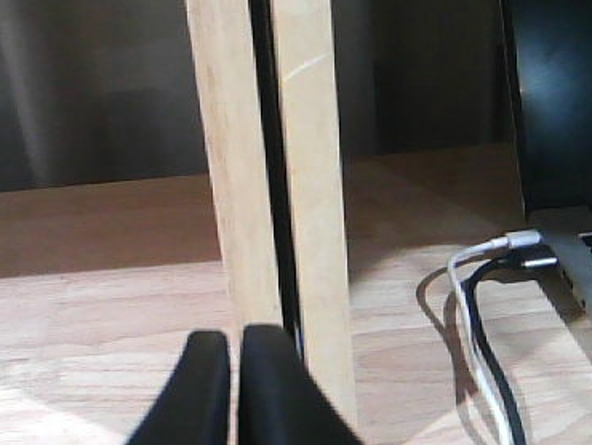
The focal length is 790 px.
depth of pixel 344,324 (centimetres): 29
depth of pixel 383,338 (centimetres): 39
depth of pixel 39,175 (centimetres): 64
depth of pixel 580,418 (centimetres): 34
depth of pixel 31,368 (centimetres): 39
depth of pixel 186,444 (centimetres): 8
